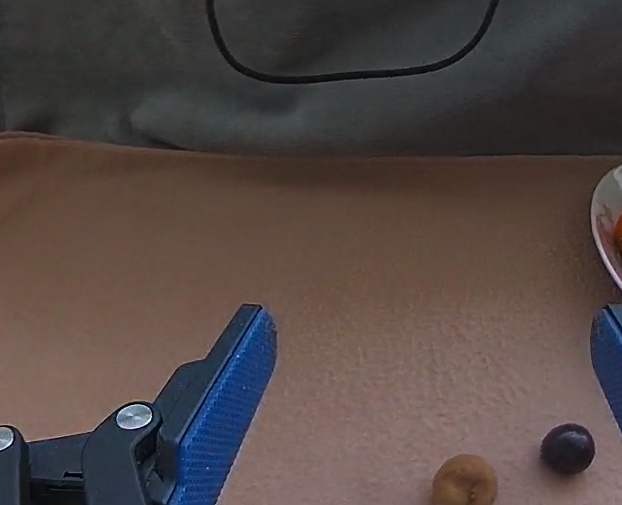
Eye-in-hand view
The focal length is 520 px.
**The point at column 79, row 154 and the point at column 561, row 344: which is further from the camera?
A. the point at column 79, row 154
B. the point at column 561, row 344**
A. the point at column 79, row 154

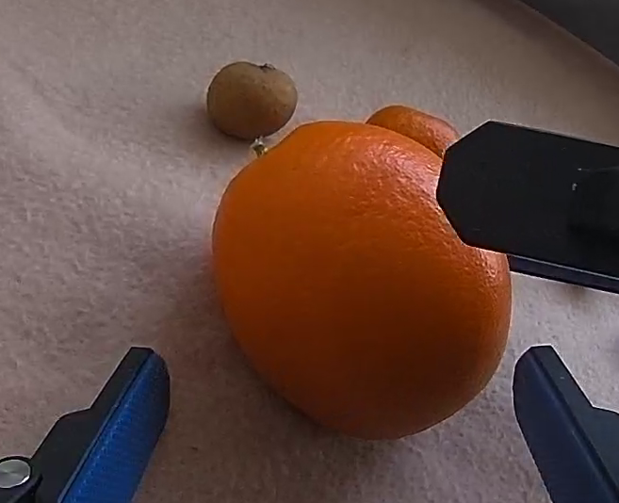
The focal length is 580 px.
**The point at column 420, row 465 and the point at column 507, row 136: which is further from the camera?
A. the point at column 507, row 136
B. the point at column 420, row 465**
B. the point at column 420, row 465

